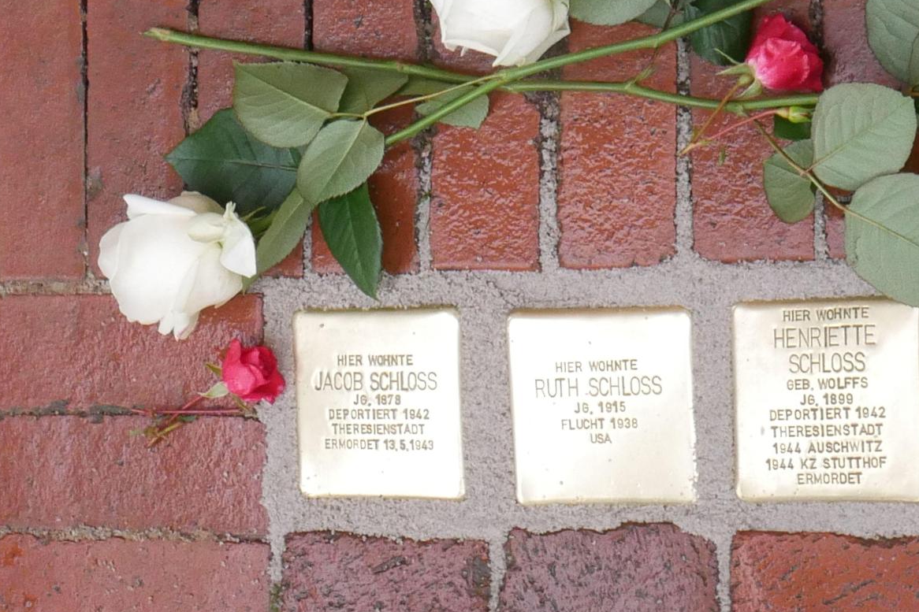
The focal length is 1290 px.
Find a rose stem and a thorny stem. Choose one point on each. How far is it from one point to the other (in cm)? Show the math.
Rose stem: pixel (623, 46), depth ≈ 61.9 cm
Thorny stem: pixel (462, 78), depth ≈ 65.1 cm
Gap in the image plane ≈ 7.9 cm
Depth gap = 65.1 - 61.9 = 3.2 cm
Distance = sqrt(gap in the image plane^2 + depth gap^2) = sqrt(7.9^2 + 3.2^2) = 8.5 cm
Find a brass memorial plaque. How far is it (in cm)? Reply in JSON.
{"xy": [830, 400], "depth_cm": 64.3}
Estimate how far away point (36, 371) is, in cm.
71.5
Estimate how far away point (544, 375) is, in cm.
66.6
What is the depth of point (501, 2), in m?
0.58
